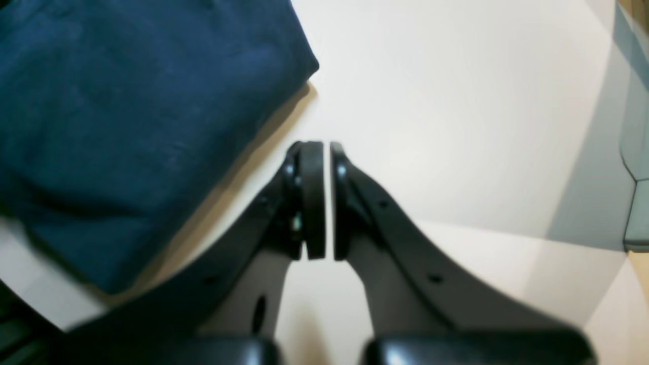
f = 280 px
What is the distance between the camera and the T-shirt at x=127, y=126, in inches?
5.5
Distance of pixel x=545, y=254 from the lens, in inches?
11.6
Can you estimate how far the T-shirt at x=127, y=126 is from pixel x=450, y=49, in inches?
11.3
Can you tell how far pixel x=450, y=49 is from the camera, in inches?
11.0
